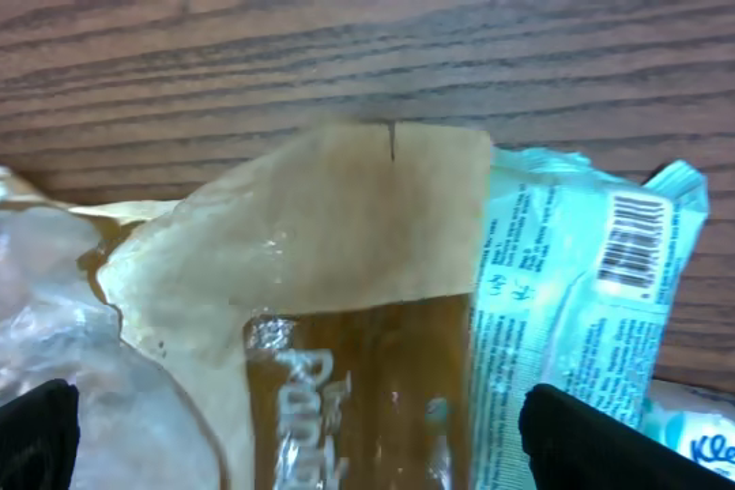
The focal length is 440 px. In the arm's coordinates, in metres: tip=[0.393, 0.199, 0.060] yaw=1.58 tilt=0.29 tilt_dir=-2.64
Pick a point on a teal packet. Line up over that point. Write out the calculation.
Teal packet: at (592, 233)
Spot straight below the gripper: (321, 368)
Gap right in the image ≈ 0.071 m
Gap up in the image ≈ 0.033 m
Image right, in the arm's axes = (cos(yaw), sin(yaw)) = (cos(1.58), sin(1.58)) = (-0.009, 1.000)
Image up, in the arm's axes = (-sin(yaw), cos(yaw)) = (-1.000, -0.009)
Move = gap right × image right + gap up × image up = 0.071 × (-0.009, 1.000) + 0.033 × (-1.000, -0.009) = (-0.034, 0.071) m
Target = tip + move = (0.393, 0.199) + (-0.034, 0.071) = (0.359, 0.270) m
Distance to move = √((-0.034)² + 0.071²) = 0.079 m
Lined up before moving (within 0.02 m)? 0.079 ≥ 0.02, so no
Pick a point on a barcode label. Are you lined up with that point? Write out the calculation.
Barcode label: at (640, 211)
Spot straight below the gripper: (321, 368)
Gap right in the image ≈ 0.083 m
Gap up in the image ≈ 0.039 m
Image right, in the arm's axes = (cos(yaw), sin(yaw)) = (cos(1.58), sin(1.58)) = (-0.009, 1.000)
Image up, in the arm's axes = (-sin(yaw), cos(yaw)) = (-1.000, -0.009)
Move = gap right × image right + gap up × image up = 0.083 × (-0.009, 1.000) + 0.039 × (-1.000, -0.009) = (-0.040, 0.083) m
Target = tip + move = (0.393, 0.199) + (-0.040, 0.083) = (0.353, 0.282) m
Distance to move = √((-0.040)² + 0.083²) = 0.092 m
Lined up (within 0.02 m)? 0.092 ≥ 0.02, so no
